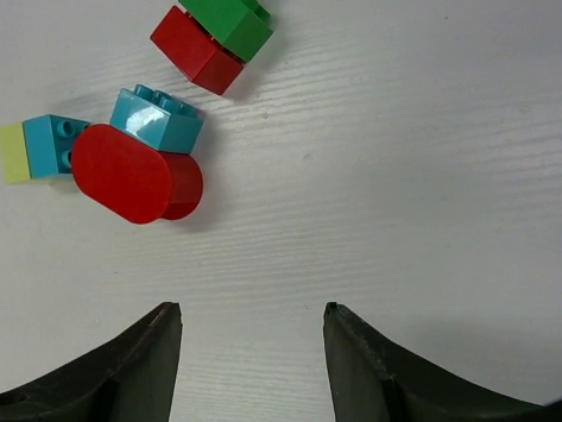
Approaching the red half-round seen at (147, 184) to sweep it over to the yellow-green brick seen at (14, 165): come at it from the right or left, in camera terms?
Answer:
Right
If I flick the red half-round sideways toward whichever left-or-right border of the image is closest, does it go left or right?
Answer:
Left
Which way does the yellow-green brick seen at (14, 165) slide in the picture if it's pulled away from the green brick seen at (226, 11), right or left?
Answer:
Left
